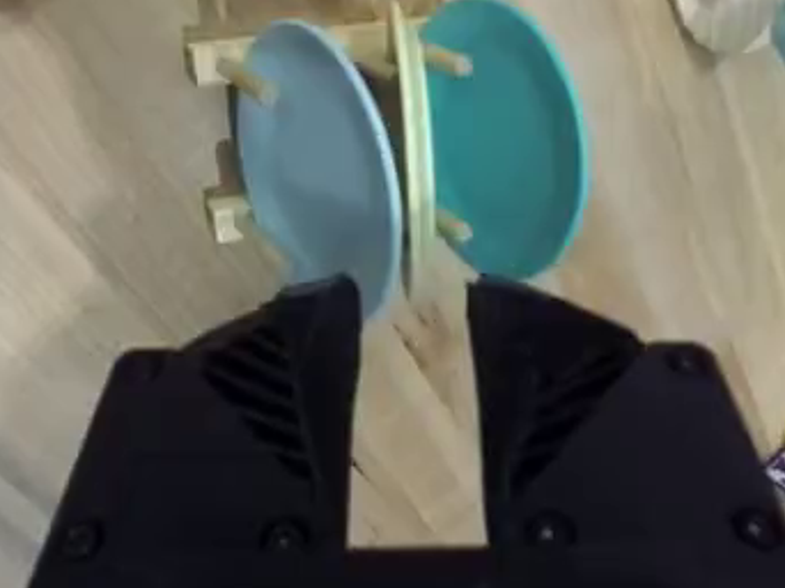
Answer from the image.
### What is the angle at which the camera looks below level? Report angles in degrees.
56 deg

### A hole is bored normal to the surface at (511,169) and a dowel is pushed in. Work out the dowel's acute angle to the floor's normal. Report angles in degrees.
76 deg

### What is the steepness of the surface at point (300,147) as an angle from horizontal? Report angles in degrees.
78 deg

